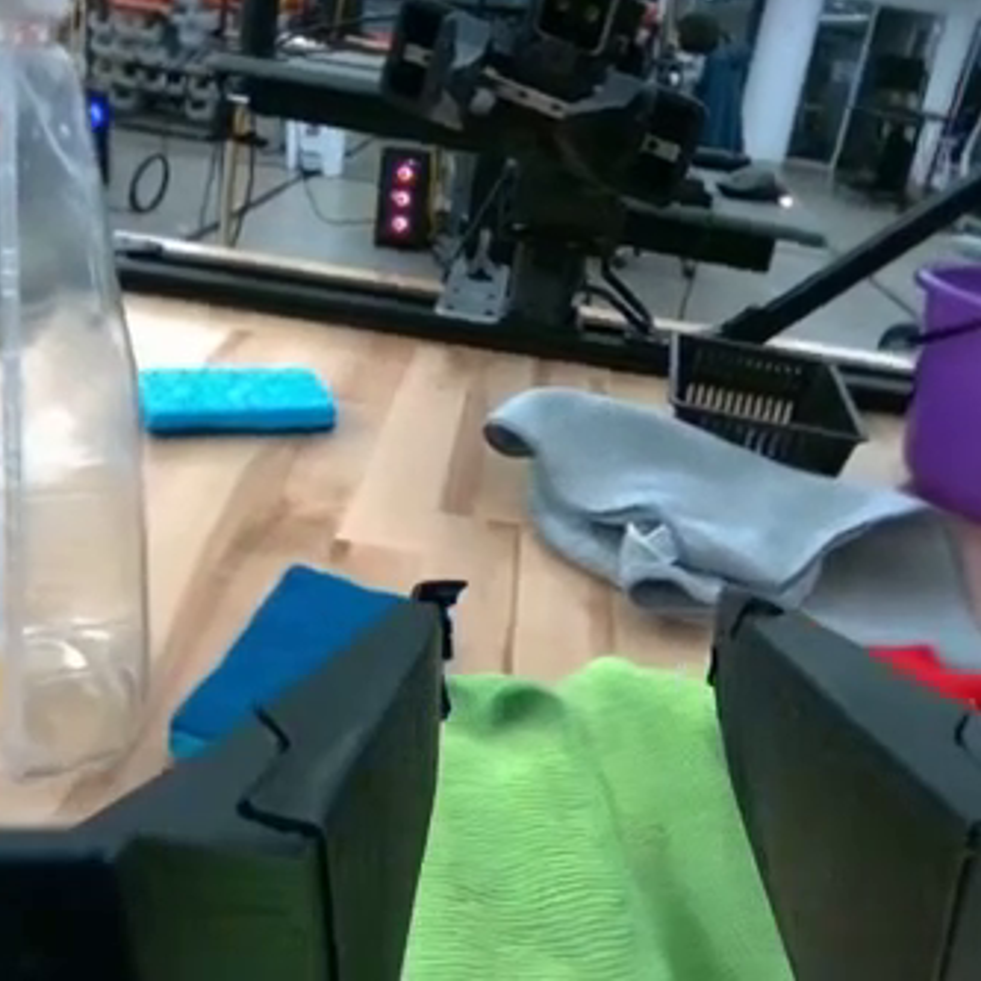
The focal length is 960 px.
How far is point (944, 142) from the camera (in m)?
5.348
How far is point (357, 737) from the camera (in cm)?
6.9
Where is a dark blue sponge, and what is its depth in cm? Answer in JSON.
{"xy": [319, 611], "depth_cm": 36.3}
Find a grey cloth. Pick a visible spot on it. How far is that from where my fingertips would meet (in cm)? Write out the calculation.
Where the fingertips would meet: at (589, 626), depth ≈ 11.0 cm
Grey cloth: at (673, 511), depth ≈ 45.6 cm
Ahead = object depth - fingertip depth = 45.6 - 11.0 = 34.6 cm
Right of the fingertips ≈ 7.2 cm
Down from the fingertips ≈ 0.6 cm
Distance = √(ahead² + right² + down²) = √(34.6² + 7.2² + 0.6²) = 35.3 cm
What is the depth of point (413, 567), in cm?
43.4
